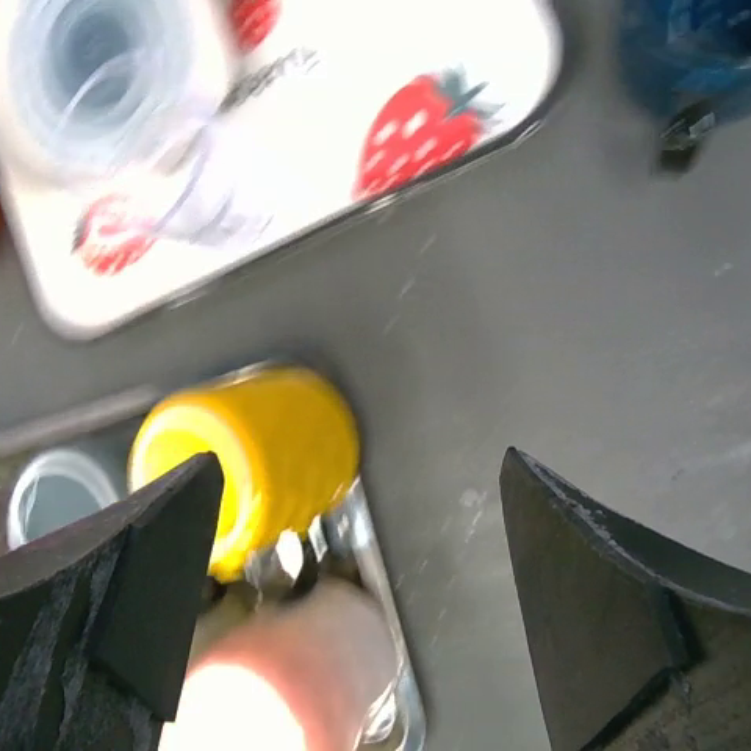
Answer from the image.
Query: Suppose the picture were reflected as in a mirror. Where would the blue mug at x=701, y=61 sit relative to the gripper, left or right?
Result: left
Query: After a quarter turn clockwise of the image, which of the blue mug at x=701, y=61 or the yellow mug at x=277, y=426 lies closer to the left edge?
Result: the yellow mug
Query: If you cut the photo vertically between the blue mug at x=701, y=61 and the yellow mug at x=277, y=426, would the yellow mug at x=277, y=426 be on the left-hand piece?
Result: yes
